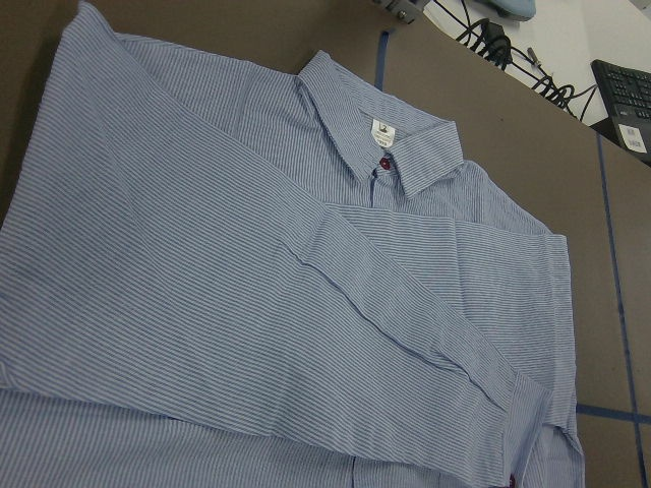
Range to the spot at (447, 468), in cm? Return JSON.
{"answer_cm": 36.9}
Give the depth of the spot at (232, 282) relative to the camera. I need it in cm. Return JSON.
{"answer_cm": 32.4}
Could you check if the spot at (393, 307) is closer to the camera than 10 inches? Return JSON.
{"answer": false}
